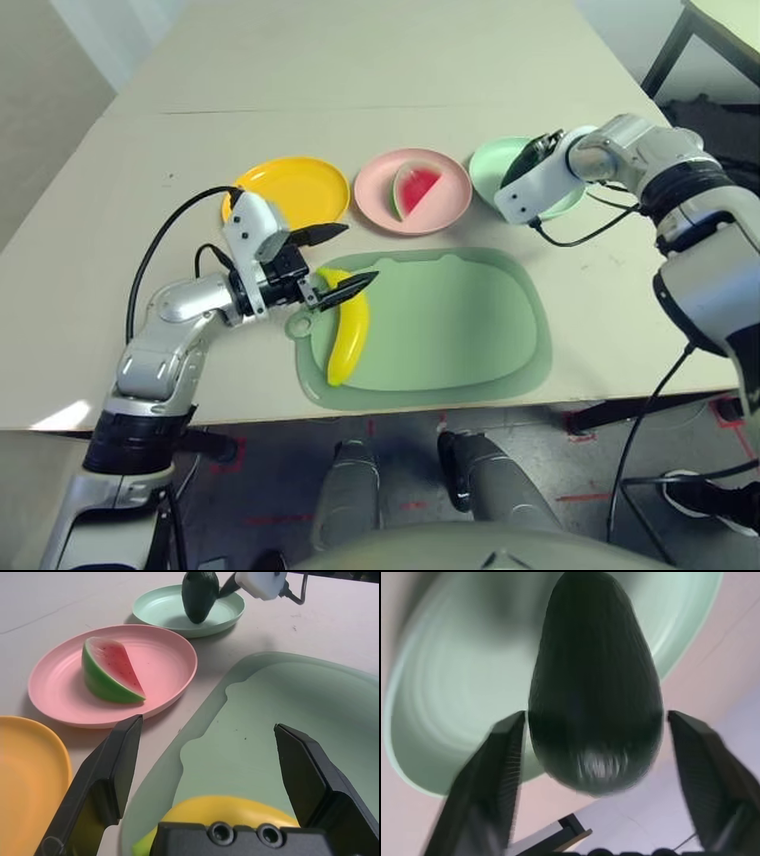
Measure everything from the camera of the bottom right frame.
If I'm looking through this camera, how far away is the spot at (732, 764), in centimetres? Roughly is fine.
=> 9 cm
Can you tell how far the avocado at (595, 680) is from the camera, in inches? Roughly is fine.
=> 5 in
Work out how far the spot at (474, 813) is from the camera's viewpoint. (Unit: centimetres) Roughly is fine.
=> 8 cm
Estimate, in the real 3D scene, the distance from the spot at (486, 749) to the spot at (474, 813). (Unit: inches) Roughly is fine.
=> 1 in
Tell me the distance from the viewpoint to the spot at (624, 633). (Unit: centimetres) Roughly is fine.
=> 12 cm
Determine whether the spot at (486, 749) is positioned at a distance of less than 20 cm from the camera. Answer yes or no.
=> Yes
